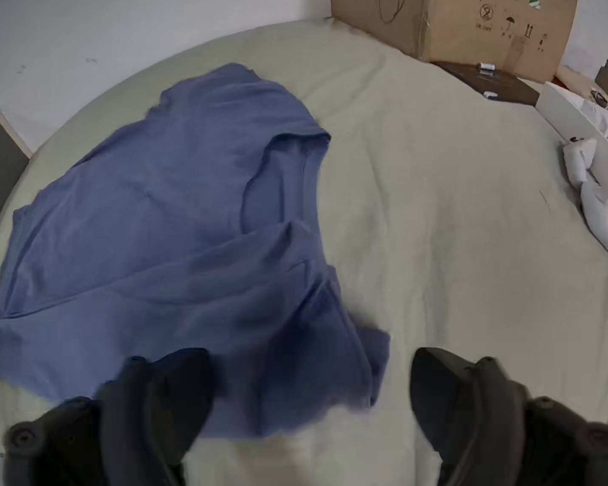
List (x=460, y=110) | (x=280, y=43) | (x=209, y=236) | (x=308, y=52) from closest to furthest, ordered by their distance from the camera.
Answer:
(x=209, y=236), (x=460, y=110), (x=308, y=52), (x=280, y=43)

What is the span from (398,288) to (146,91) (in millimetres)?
651

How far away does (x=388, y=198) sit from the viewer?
0.591ft

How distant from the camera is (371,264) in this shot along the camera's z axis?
0.508 ft

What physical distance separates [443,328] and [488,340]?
36 mm

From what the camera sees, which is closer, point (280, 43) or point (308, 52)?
point (308, 52)

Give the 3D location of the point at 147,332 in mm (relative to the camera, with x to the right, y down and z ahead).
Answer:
(-139, 79, 177)

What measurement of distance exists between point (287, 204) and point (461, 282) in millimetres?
137

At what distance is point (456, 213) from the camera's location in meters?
0.167

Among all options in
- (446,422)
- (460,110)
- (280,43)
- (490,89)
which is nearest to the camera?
(446,422)

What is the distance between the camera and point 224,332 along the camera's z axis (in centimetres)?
17.0

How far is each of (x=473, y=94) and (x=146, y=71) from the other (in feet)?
3.078

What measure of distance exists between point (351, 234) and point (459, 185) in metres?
0.114

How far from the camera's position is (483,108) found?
0.244 m

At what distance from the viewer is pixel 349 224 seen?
17.2 cm

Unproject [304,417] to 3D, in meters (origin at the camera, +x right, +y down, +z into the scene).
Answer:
(0.000, 0.098, 0.112)

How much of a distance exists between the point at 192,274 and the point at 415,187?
20.5cm

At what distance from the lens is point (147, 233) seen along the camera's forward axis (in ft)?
0.749

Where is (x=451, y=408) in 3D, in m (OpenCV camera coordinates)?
(0.053, 0.059, 0.062)

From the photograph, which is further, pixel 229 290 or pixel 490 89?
pixel 490 89

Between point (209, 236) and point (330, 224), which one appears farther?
point (209, 236)

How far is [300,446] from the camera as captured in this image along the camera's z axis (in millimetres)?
104

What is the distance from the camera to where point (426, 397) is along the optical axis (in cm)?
8.3
